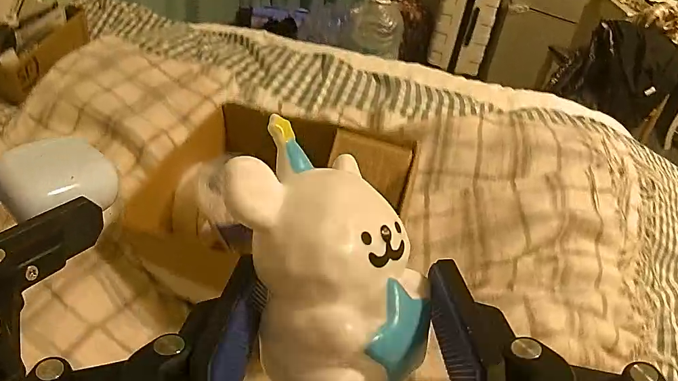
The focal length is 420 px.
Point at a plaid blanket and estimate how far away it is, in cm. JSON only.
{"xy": [598, 246], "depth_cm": 38.5}
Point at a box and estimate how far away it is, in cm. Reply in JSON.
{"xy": [196, 271], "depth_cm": 30.1}
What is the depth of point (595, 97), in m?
1.338
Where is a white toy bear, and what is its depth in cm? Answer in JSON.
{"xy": [346, 319], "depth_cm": 8.8}
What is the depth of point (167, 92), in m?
0.511
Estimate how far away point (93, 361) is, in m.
0.245
